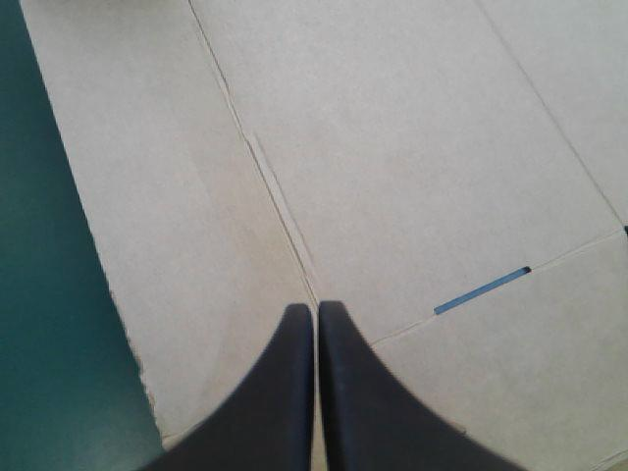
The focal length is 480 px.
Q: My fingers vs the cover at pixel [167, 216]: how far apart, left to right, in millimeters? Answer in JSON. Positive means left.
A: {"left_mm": 85}
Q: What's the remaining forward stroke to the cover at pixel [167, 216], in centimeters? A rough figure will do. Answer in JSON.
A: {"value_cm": 17}
